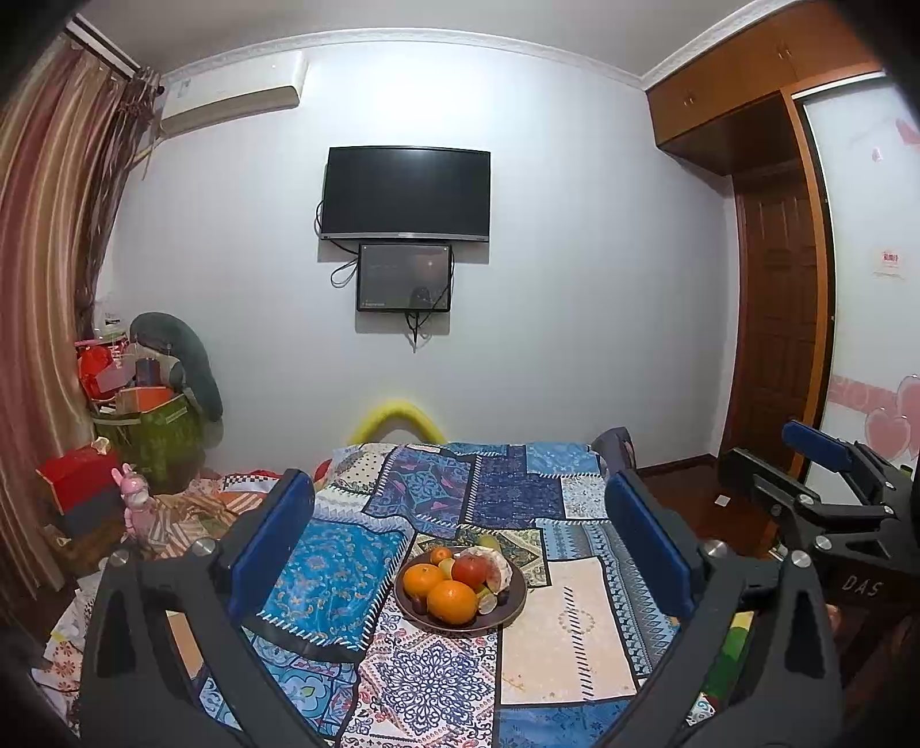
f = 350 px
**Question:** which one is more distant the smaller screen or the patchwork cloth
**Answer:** The smaller screen

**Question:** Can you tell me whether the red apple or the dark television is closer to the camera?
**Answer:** The red apple

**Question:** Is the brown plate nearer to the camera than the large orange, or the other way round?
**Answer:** The large orange

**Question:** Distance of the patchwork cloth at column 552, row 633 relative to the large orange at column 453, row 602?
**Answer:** About 14.6 centimetres

